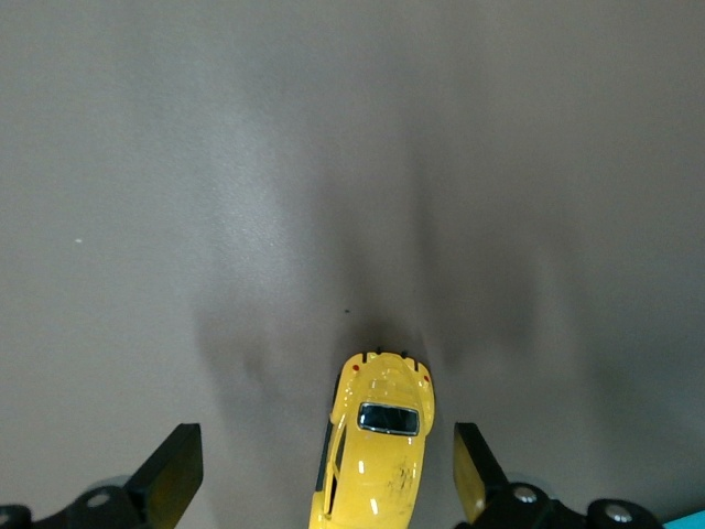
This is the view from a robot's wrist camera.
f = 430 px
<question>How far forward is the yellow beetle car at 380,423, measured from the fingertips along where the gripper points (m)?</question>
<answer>0.006 m</answer>
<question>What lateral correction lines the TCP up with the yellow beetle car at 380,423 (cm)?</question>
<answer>Right by 2.0 cm</answer>
